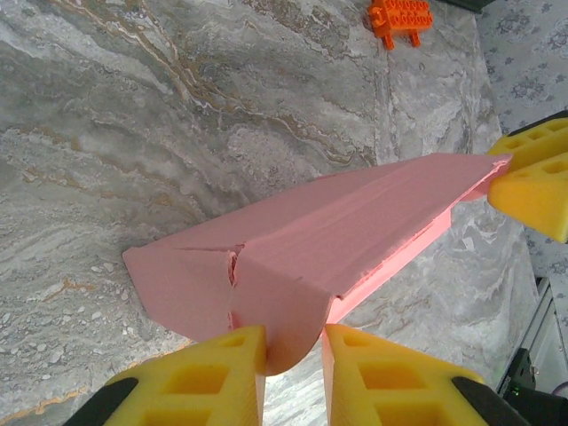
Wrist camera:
<question>For alignment with the orange toy at (393, 17), would you move the gripper left or right?</question>
<answer>right</answer>
<question>Which vertical way does the arm shift, in its camera's picture, to aim straight at the orange toy at (393, 17)?</question>
<answer>up</answer>
